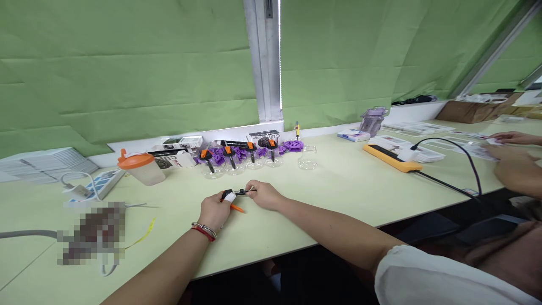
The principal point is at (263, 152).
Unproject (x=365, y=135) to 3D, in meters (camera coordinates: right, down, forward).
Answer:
(0.535, -0.117, 0.711)

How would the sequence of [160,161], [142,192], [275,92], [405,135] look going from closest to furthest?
1. [142,192]
2. [160,161]
3. [275,92]
4. [405,135]

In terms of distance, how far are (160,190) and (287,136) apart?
639 mm

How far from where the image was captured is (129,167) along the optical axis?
0.432 meters

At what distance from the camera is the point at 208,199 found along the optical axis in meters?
0.322

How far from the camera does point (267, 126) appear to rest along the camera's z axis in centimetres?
73.1

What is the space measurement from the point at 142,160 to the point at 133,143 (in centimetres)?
24.1

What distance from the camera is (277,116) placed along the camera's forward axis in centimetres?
75.8

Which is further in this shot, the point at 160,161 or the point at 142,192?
the point at 160,161

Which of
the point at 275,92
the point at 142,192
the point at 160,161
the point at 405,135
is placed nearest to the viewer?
the point at 142,192

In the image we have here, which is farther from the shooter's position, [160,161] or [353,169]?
[160,161]

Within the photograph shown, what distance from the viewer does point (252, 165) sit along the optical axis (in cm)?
55.1

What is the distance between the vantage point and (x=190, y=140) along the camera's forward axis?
0.583 metres

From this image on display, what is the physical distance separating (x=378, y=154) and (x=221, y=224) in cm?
64.6

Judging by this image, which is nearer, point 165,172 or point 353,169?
point 353,169

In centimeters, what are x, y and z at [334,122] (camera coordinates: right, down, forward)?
(42.5, -23.6, 80.4)

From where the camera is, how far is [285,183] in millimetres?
446

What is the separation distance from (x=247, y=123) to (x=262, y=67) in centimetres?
32.8

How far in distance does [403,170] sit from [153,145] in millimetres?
951

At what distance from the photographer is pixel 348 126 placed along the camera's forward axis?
825mm

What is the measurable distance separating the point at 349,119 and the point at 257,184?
0.796m

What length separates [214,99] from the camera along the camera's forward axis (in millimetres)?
534

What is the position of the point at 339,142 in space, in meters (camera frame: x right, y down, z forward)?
(0.407, -0.068, 0.721)
